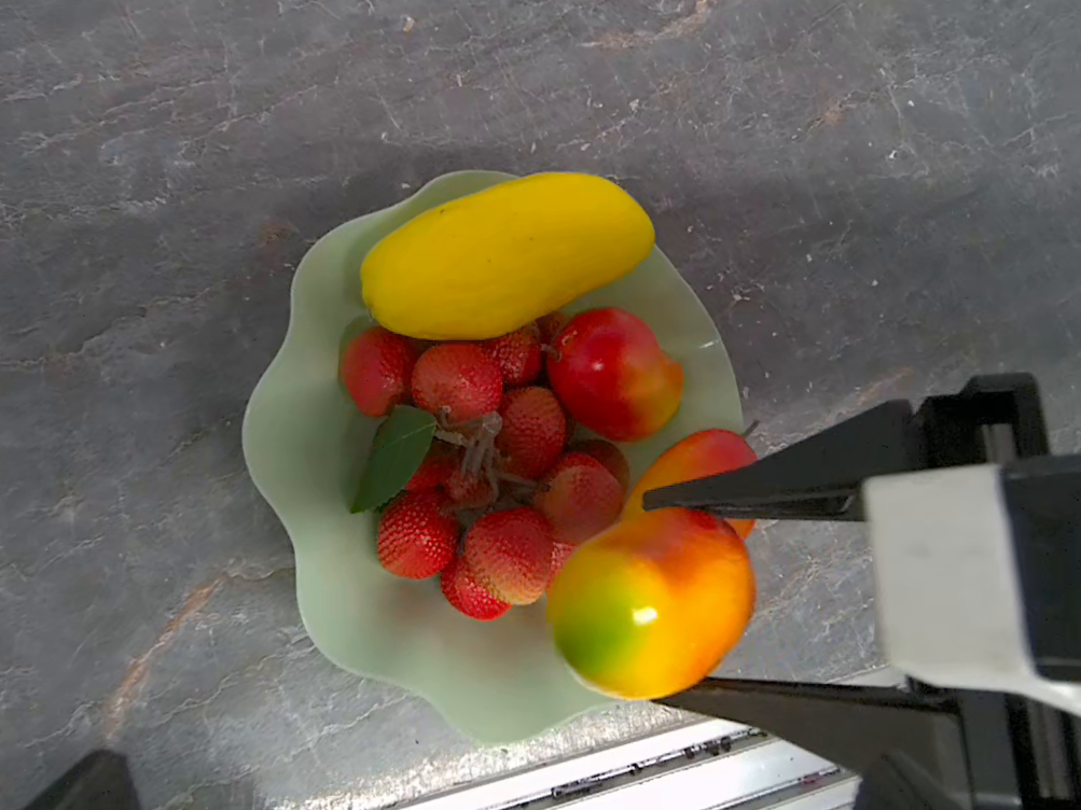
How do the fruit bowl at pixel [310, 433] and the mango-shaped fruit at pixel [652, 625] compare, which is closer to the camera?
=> The mango-shaped fruit.
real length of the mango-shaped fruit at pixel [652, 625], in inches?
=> 2.5 inches.
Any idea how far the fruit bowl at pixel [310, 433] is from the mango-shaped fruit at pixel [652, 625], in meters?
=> 0.166 meters.
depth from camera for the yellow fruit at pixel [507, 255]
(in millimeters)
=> 283 millimeters.
